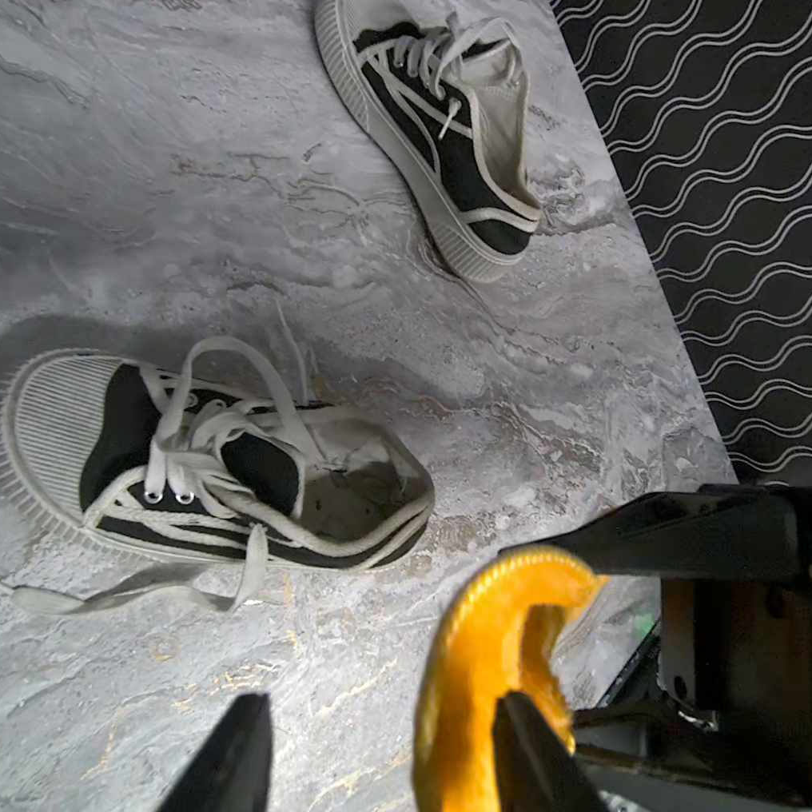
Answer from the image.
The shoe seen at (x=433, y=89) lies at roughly 14.3 inches from the camera.
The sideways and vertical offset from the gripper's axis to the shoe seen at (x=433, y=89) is 1.3 inches to the right and 4.4 inches up.
